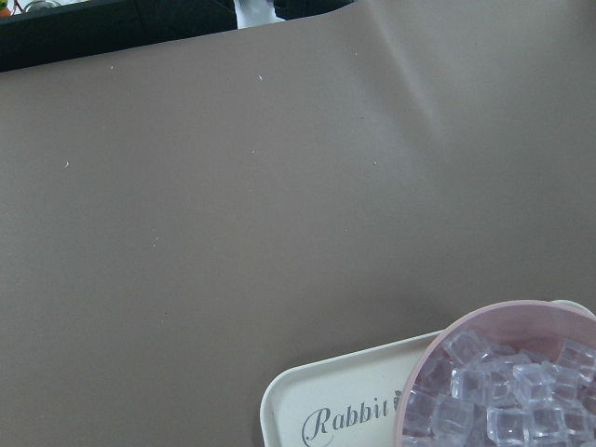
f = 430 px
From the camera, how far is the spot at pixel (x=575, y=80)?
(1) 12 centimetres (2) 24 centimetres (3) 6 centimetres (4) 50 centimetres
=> (4) 50 centimetres
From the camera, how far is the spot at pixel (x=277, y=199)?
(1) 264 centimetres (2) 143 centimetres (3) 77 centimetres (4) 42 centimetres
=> (4) 42 centimetres
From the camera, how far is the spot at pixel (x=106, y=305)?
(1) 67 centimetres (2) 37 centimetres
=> (2) 37 centimetres
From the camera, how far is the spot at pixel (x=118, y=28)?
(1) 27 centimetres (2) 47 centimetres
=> (2) 47 centimetres
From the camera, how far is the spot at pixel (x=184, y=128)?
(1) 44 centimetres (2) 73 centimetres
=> (1) 44 centimetres
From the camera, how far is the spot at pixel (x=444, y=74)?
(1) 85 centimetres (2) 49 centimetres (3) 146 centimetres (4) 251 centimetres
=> (2) 49 centimetres
